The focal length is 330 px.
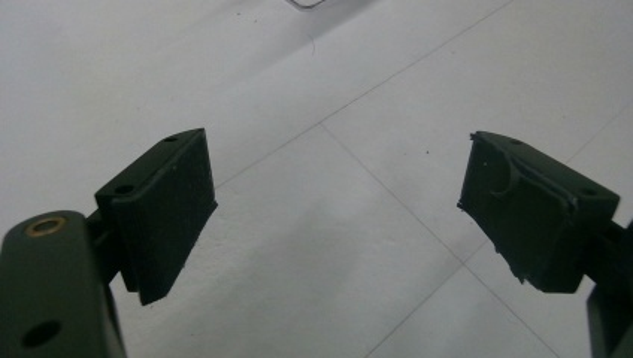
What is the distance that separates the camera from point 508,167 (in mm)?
80

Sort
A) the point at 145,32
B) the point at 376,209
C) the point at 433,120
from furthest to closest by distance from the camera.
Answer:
the point at 145,32, the point at 433,120, the point at 376,209

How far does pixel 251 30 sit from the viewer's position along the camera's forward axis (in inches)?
7.96

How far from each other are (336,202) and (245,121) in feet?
0.212

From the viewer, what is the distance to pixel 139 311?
12.1cm

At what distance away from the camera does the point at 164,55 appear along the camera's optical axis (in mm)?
193

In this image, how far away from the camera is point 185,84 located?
0.594ft

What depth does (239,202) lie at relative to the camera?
143 millimetres

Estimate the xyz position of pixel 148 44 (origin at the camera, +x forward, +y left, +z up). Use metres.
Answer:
(0.199, 0.104, 0.084)

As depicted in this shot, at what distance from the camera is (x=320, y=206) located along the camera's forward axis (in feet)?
0.463

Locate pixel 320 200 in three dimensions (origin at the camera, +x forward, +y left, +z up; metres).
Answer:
(0.143, -0.002, -0.009)

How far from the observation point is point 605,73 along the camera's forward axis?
17.7 cm

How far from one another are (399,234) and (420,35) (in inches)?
5.13

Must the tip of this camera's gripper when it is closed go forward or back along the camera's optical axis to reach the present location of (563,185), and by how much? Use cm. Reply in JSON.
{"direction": "back", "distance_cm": 4.0}

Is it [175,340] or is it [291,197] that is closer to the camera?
[175,340]

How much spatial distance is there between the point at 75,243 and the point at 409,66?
0.174 metres

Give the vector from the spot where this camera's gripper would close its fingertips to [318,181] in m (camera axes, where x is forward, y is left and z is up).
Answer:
(0.040, 0.004, -0.006)

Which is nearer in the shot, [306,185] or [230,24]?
[306,185]

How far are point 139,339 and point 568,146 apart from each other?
7.92 inches

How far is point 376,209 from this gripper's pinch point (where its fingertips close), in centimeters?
4.2

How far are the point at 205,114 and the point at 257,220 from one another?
0.068 meters

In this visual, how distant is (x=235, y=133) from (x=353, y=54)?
0.084 meters

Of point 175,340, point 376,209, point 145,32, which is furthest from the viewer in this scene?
point 145,32

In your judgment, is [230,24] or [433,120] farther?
[230,24]

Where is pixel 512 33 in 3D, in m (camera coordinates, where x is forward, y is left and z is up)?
(0.195, -0.119, 0.089)

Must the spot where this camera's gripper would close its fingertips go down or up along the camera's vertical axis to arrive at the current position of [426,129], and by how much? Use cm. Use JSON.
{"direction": "up", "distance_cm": 2.0}

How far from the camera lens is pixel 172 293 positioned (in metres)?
0.125
